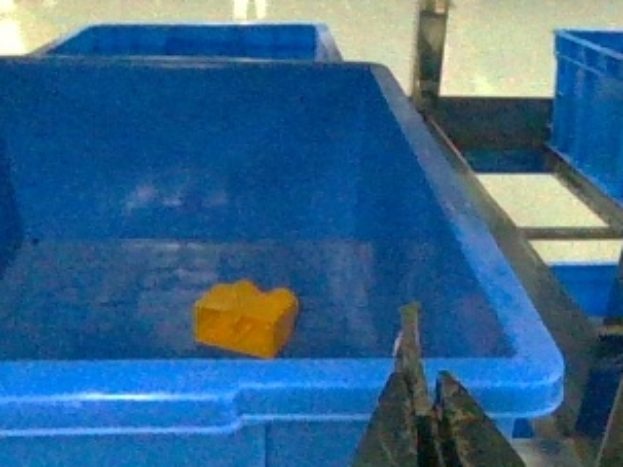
In camera coordinates, the orange-yellow block near (243, 315) has a depth of 59 cm.
In the real scene, the orange-yellow block near (243, 315) and pixel (621, 465) are separated by 27 cm, point to point.
Measured from the camera, pixel (286, 260) is 74 cm away.
Looking through the camera, pixel (422, 97) is about 114 cm away.
Out of pixel (97, 324) and pixel (621, 465), the one further from the camera is pixel (97, 324).
